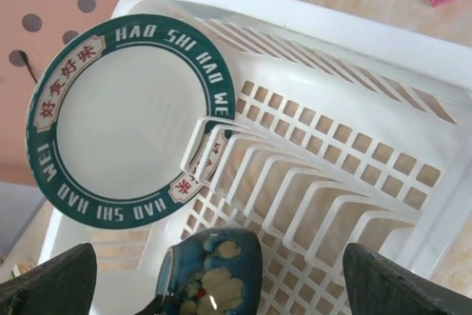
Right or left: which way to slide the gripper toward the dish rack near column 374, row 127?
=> right
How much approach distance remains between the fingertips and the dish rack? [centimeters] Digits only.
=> 17.8
